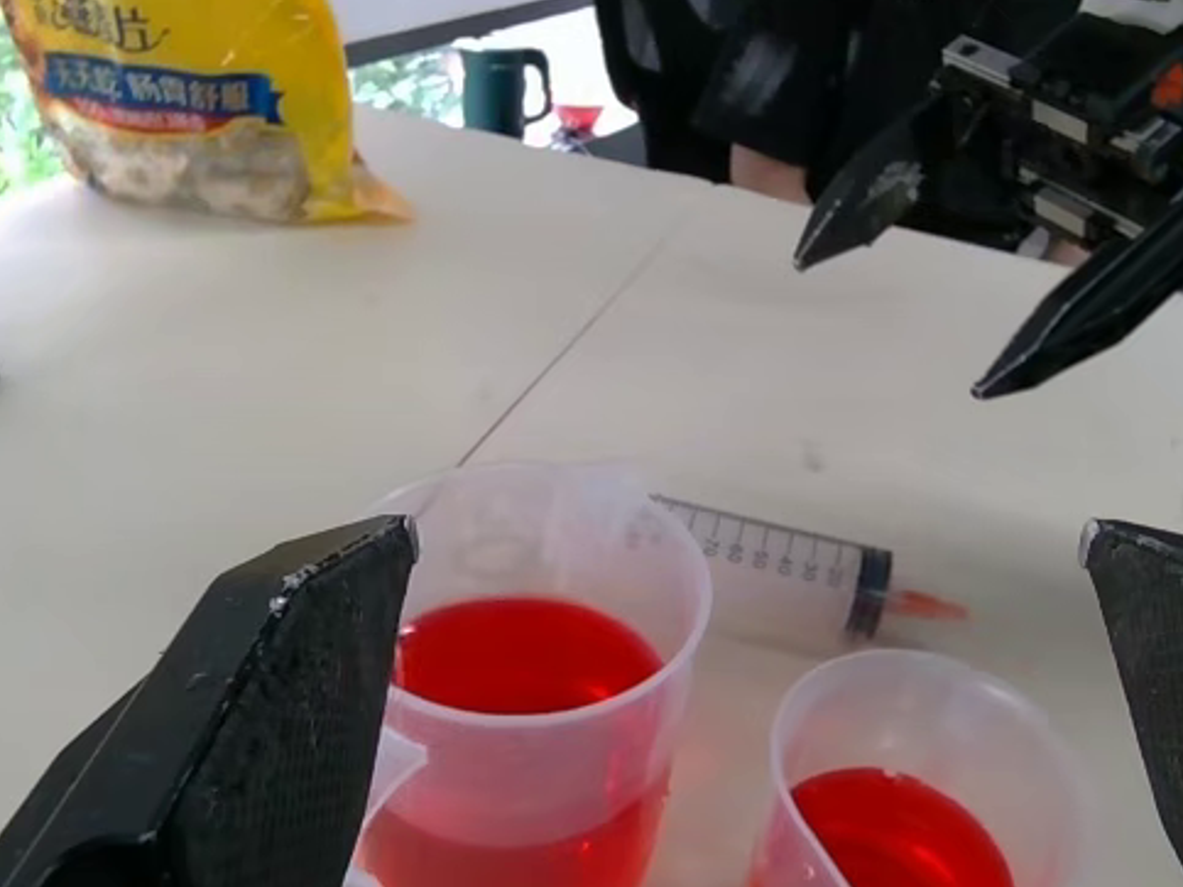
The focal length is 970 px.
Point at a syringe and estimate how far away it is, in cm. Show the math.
Position in the image: (799, 591)
Endpoints: (789, 647), (815, 535)
Size in pixels = √((815 − 789)² + (647 − 535)²) = 115 px
Physical size ≈ 4.4 cm
Distance from the camera = focal length × physical size ÷ size in pixels = 970 × 4.4 ÷ 115 = 37.1 cm
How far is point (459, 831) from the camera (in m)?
0.218
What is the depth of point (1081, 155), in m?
0.259
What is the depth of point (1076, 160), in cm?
26.3
